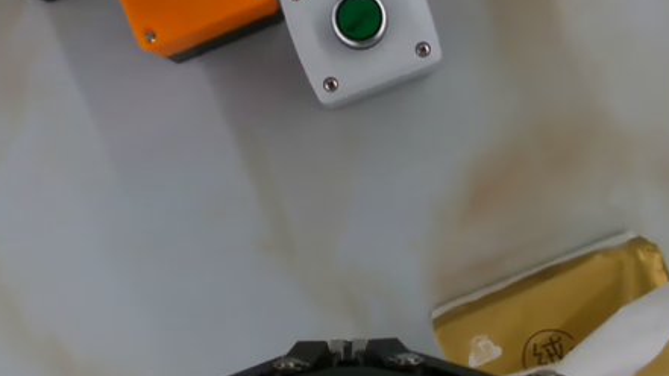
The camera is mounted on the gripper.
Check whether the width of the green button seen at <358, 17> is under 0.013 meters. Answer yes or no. No
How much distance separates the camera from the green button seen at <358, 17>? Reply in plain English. The distance between the camera and the green button seen at <358, 17> comes out to 0.355 meters.
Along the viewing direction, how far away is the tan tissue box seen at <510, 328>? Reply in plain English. The tan tissue box seen at <510, 328> sits 0.399 meters from the camera.
